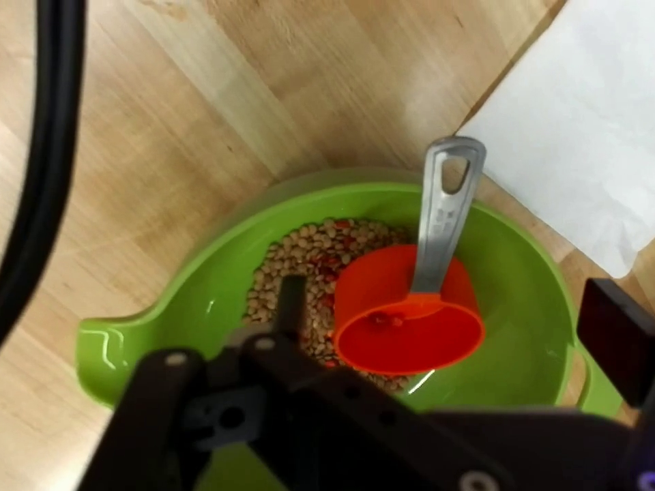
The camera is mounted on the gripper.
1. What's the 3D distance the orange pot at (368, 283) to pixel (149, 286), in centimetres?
About 12.6 centimetres, straight-line.
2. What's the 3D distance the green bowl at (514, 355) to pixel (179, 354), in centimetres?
About 19.8 centimetres, straight-line.
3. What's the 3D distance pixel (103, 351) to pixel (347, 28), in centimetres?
About 17.8 centimetres, straight-line.
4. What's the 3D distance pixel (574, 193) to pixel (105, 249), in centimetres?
About 26.0 centimetres, straight-line.
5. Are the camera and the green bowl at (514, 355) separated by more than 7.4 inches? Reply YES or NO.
YES
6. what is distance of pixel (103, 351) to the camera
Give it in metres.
Pixel (103, 351) sits about 0.200 metres away.
